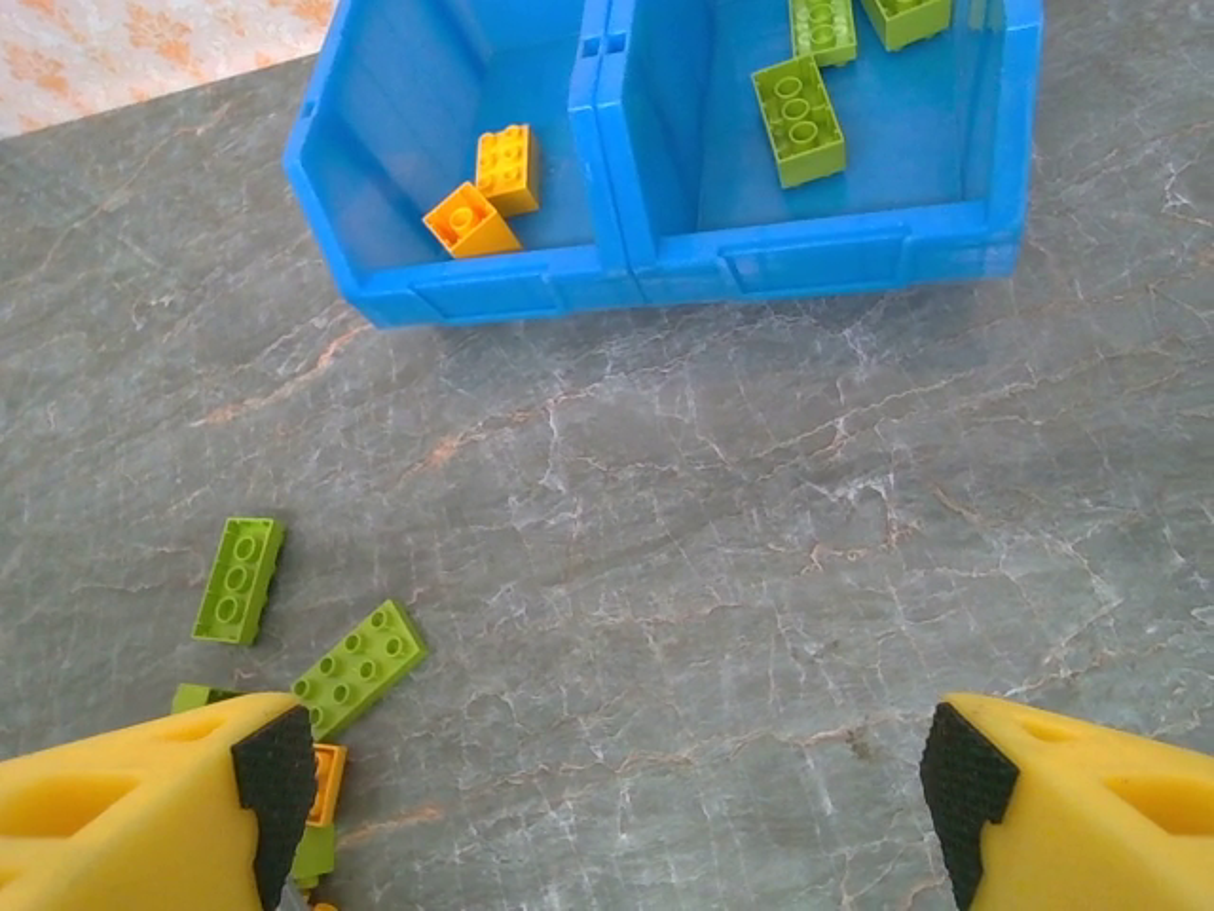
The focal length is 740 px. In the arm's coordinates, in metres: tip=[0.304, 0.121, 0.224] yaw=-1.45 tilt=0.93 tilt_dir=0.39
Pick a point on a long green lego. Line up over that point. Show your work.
Long green lego: at (799, 114)
Going straight down, the gripper lands at: (809, 768)
Gap right in the image ≈ 0.029 m
Gap up in the image ≈ 0.299 m
Image right, in the arm's axes = (cos(yaw), sin(yaw)) = (cos(-1.45), sin(-1.45)) = (0.121, -0.993)
Image up, in the arm's axes = (-sin(yaw), cos(yaw)) = (0.993, 0.121)
Move = gap right × image right + gap up × image up = 0.029 × (0.121, -0.993) + 0.299 × (0.993, 0.121) = (0.300, 0.007) m
Goal = tip + move = (0.304, 0.121) + (0.300, 0.007) = (0.604, 0.128) m
Distance to move = √(0.300² + 0.007²) = 0.300 m
Lined up already (within 0.02 m)? 0.300 ≥ 0.02, so no
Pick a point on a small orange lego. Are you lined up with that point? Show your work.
Small orange lego: at (507, 156)
Going straight down, the gripper lands at: (809, 768)
Gap right in the image ≈ -0.128 m
Gap up in the image ≈ 0.315 m
Image right, in the arm's axes = (cos(yaw), sin(yaw)) = (cos(-1.45), sin(-1.45)) = (0.121, -0.993)
Image up, in the arm's axes = (-sin(yaw), cos(yaw)) = (0.993, 0.121)
Move = gap right × image right + gap up × image up = -0.128 × (0.121, -0.993) + 0.315 × (0.993, 0.121) = (0.297, 0.165) m
Goal = tip + move = (0.304, 0.121) + (0.297, 0.165) = (0.601, 0.286) m
Distance to move = √(0.297² + 0.165²) = 0.340 m
Lined up (within 0.02 m)? 0.340 ≥ 0.02, so no
